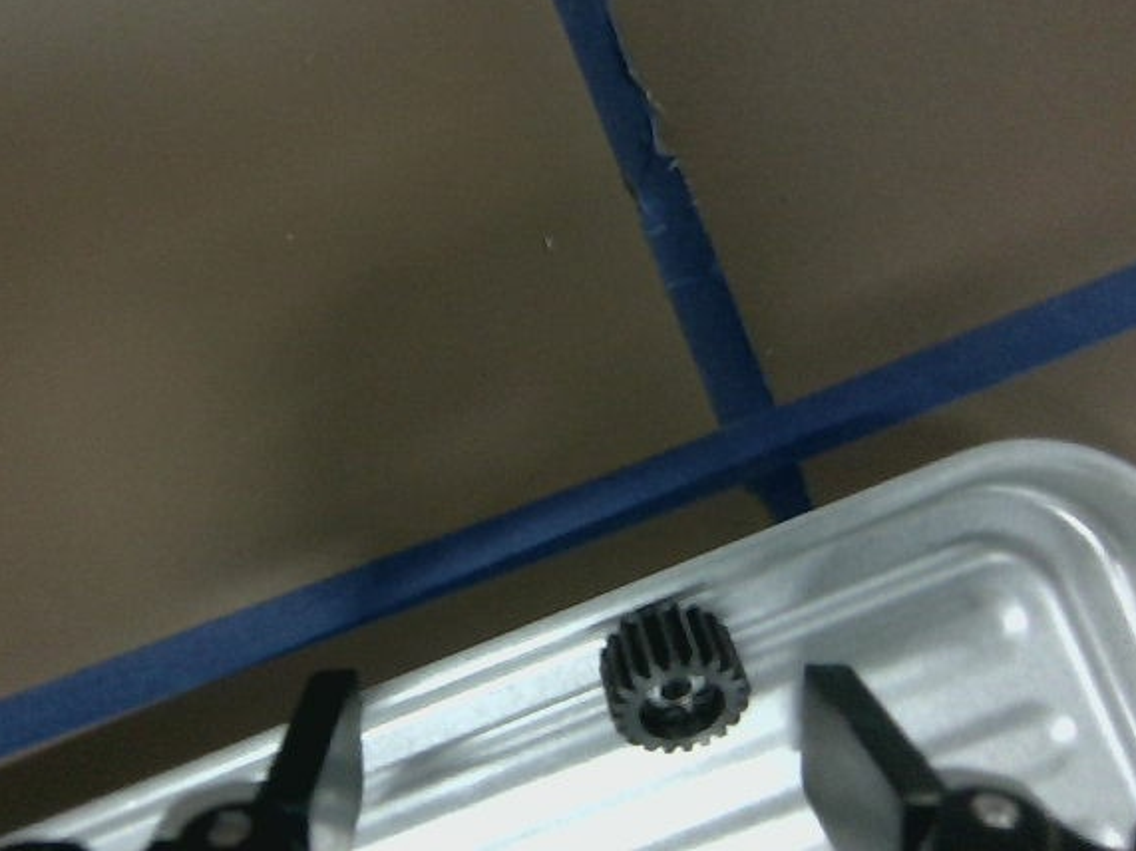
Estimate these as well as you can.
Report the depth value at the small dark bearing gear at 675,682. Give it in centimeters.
It's roughly 14.7 cm from the lens.
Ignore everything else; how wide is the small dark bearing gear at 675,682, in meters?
I'd say 0.022 m.
